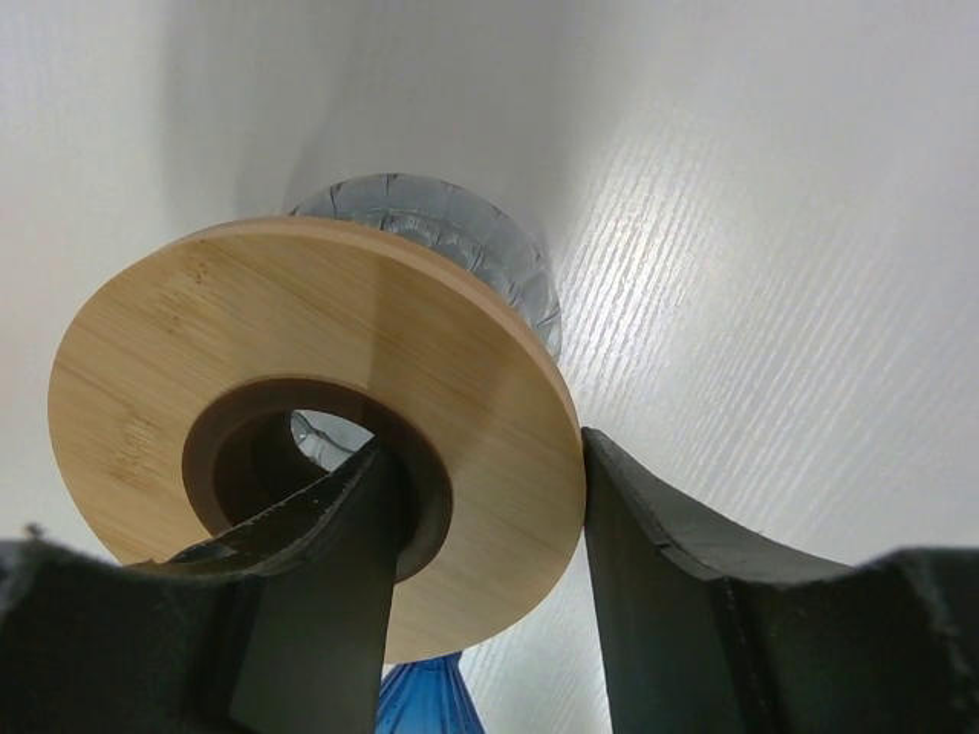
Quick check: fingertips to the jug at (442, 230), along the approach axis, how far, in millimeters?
Approximately 93 millimeters.
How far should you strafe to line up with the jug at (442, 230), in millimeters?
I'd say 18 millimeters to the left.
